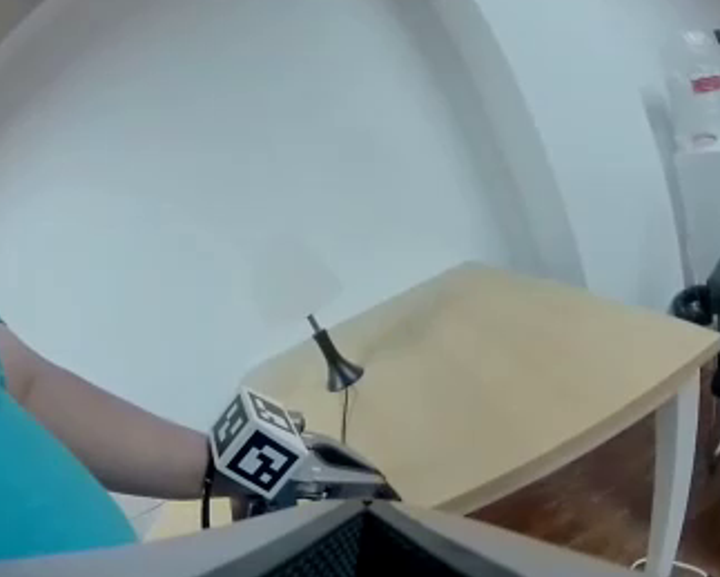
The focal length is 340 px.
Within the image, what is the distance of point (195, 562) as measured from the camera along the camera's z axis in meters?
0.056

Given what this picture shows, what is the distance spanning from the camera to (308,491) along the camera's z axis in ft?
0.948

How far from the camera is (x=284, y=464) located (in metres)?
0.284

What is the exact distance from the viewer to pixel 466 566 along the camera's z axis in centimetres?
5.7

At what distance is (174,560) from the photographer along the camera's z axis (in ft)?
0.182

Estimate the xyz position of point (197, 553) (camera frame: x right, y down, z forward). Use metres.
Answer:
(-0.039, 0.060, 0.060)

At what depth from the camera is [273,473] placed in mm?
286

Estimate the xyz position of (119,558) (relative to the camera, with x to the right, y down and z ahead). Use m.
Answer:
(-0.055, 0.058, 0.051)

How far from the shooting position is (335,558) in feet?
0.251

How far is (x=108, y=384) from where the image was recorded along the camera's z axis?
945 mm

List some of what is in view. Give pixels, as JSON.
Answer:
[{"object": "lamp", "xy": [331, 359]}]
